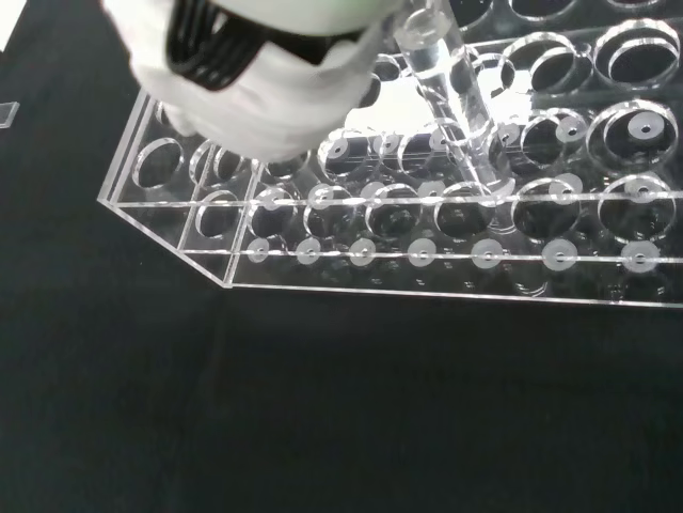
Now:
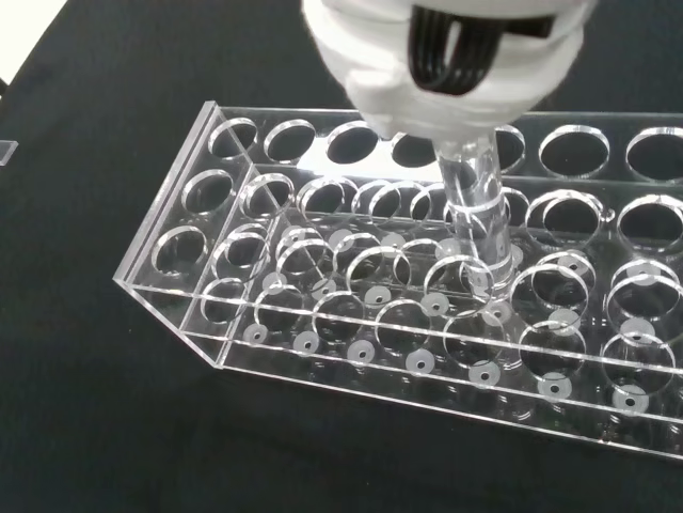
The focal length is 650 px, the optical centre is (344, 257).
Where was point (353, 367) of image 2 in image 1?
[357, 266]
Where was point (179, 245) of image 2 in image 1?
[161, 161]
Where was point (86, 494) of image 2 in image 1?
[117, 420]
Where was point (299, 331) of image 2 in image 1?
[300, 240]
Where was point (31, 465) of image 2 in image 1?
[64, 401]
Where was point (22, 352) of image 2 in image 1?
[45, 299]
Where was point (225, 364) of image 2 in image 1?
[234, 282]
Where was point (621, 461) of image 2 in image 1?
[636, 317]
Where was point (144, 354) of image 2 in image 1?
[157, 284]
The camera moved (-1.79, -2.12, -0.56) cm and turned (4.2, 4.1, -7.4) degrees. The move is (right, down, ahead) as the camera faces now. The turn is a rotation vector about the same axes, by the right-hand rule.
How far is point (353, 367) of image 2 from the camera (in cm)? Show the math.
In image 1: (357, 266)
Lens distortion: small
Corrected for the turn = (357, 266) rotated by (-4.2, -4.1, 7.4) degrees = (306, 312)
Shift in y = 312 − 367 = -55 px
Pixels from centre = 312 − 257 = 55 px
Depth = (focal length × move down − pixels from centre × move ahead) / shift = (650 × (-2.12) − 55 × (-0.56)) / (-55) = (-1378 − (-30.8)) / (-55) = -1347.2 / (-55) = 24.5 cm
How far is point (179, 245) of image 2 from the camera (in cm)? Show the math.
In image 1: (161, 161)
Lens distortion: small
Corrected for the turn = (161, 161) rotated by (-4.2, -4.1, 7.4) degrees = (123, 182)
Shift in y = 182 − 245 = -63 px
Pixels from centre = 182 − 257 = -75 px
Depth = (focal length × move down − pixels from centre × move ahead) / shift = (650 × (-2.12) − (-75) × (-0.56)) / (-63) = (-1378 − 42) / (-63) = -1420 / (-63) = 22.5 cm
